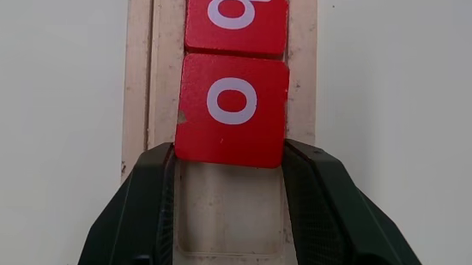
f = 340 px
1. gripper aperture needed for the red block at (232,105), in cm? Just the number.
3.0
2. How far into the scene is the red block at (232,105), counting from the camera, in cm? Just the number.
9.4
